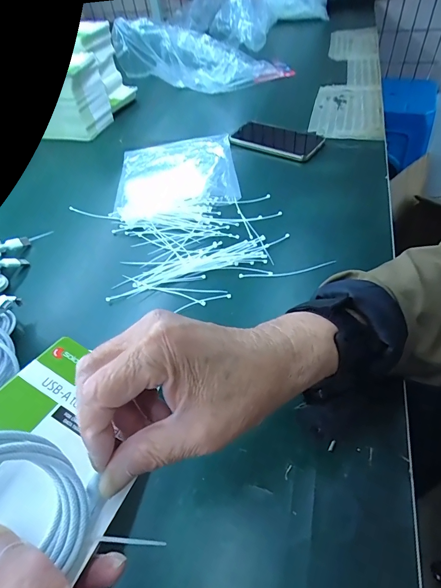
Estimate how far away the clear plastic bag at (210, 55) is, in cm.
80.0
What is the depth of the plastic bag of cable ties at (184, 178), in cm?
56.1
